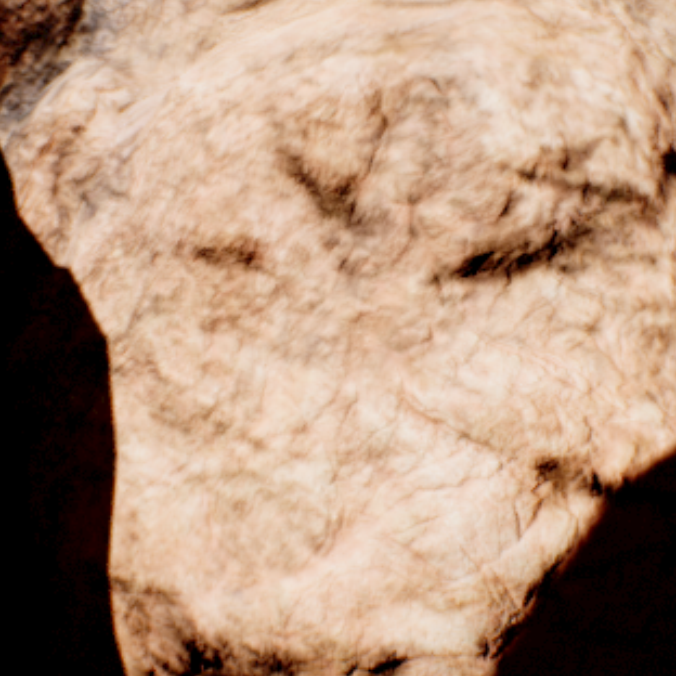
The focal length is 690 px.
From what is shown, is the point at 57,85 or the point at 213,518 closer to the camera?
the point at 213,518

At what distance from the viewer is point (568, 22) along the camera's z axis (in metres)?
2.53

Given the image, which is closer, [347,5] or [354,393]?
[354,393]

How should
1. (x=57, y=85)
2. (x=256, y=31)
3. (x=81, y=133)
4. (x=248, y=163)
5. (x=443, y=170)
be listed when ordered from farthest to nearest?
(x=57, y=85) > (x=81, y=133) > (x=256, y=31) > (x=248, y=163) > (x=443, y=170)

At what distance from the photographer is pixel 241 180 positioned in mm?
2729

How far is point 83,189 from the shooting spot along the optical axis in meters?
3.67

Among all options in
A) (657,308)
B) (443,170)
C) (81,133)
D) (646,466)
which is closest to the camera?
(646,466)

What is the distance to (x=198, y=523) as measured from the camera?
2586 millimetres

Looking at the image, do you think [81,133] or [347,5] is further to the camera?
[81,133]

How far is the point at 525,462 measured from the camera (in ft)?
6.83

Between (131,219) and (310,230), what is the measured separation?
1.11m

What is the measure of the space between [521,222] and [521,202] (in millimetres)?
68

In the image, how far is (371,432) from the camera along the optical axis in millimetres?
2289

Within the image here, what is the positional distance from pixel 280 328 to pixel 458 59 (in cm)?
116

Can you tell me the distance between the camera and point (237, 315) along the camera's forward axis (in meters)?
2.71

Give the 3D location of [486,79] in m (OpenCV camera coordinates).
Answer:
(0.51, -0.90, 2.33)

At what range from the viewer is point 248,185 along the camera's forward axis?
2.72 meters

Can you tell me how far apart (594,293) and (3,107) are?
3638 mm

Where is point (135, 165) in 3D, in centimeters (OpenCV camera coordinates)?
(-99, -85, 335)

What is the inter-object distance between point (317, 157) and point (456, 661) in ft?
5.78

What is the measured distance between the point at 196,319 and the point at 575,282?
1.46 metres

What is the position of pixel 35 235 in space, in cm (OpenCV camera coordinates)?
(-166, -57, 378)

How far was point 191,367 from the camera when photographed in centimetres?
277
